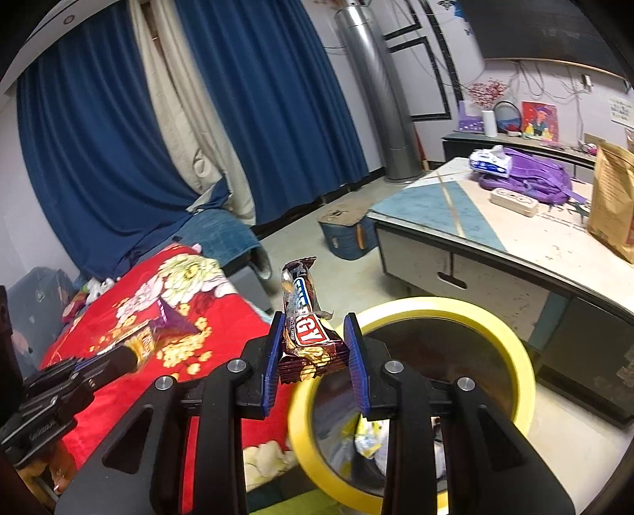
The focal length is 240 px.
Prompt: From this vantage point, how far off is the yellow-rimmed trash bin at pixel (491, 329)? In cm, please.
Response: approx. 22.4 cm

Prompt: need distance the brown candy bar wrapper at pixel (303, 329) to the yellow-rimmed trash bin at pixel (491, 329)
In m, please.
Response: approx. 0.251 m

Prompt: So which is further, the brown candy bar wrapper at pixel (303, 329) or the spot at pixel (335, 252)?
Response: the spot at pixel (335, 252)

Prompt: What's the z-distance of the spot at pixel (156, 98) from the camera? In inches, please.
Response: approx. 44.0 in

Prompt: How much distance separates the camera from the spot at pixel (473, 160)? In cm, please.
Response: approx. 67.9 cm

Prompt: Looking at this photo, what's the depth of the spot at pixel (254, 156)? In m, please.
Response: approx. 1.698 m

